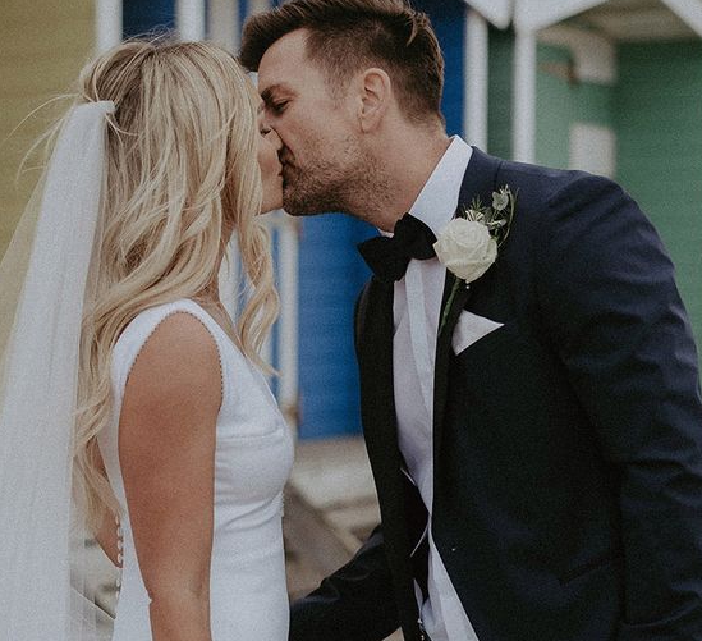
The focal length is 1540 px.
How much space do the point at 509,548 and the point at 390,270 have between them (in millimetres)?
546

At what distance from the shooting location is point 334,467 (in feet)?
24.8

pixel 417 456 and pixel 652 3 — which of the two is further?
pixel 652 3

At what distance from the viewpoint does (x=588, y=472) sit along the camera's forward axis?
8.22 ft

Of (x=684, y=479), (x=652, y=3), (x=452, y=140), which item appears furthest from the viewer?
(x=652, y=3)

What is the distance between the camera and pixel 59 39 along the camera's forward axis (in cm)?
634

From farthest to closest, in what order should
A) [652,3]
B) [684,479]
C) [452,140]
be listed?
[652,3]
[452,140]
[684,479]

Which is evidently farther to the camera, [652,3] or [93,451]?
[652,3]

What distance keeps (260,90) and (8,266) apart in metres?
0.59

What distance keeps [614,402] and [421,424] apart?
17.5 inches

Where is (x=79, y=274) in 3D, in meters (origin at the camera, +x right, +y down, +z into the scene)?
(-0.45, -0.08, 2.54)

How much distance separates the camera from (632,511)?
7.83ft

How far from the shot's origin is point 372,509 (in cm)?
760

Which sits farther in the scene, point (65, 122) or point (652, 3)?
point (652, 3)

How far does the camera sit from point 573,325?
2424 mm

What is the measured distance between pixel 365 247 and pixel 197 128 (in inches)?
16.9

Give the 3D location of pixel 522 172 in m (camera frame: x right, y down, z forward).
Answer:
(0.30, -0.26, 2.67)

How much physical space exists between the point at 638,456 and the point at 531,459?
0.64 feet

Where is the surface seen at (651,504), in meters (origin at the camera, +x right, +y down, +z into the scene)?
(0.46, 0.28, 2.37)

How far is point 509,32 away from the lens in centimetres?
825

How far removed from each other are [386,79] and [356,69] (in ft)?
0.20

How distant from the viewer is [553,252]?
248cm

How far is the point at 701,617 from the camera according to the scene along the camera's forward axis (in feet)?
7.76
